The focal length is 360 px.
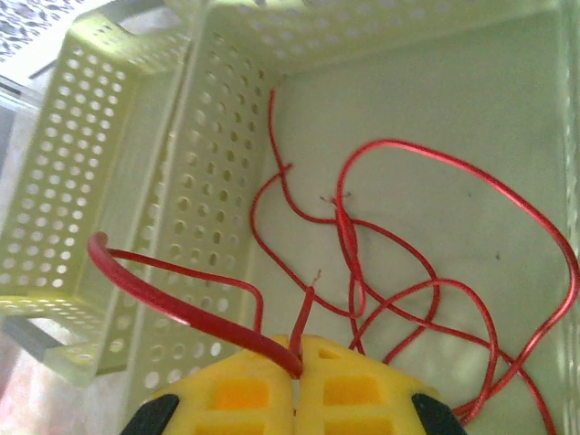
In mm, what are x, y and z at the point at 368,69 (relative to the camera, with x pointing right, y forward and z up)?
(56, 254, 104)

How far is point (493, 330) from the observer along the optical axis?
175 millimetres

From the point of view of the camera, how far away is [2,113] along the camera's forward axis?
66.6 cm

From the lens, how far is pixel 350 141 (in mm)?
249

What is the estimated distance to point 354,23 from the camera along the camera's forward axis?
0.24 metres

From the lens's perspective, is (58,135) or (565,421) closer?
(565,421)

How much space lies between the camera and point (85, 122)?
0.38 m

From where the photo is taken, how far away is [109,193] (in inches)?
15.61

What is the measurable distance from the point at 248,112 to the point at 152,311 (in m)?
0.16

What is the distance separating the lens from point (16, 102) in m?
0.68

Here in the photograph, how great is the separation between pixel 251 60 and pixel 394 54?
4.10 inches

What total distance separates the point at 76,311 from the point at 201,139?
0.23m

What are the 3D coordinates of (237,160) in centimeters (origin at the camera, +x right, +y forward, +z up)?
(-3.8, 26.3, 4.2)

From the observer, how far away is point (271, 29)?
0.25 metres

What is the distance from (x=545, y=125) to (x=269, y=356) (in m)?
0.20

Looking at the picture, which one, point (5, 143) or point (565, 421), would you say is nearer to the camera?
point (565, 421)

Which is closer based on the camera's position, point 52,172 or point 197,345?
point 197,345
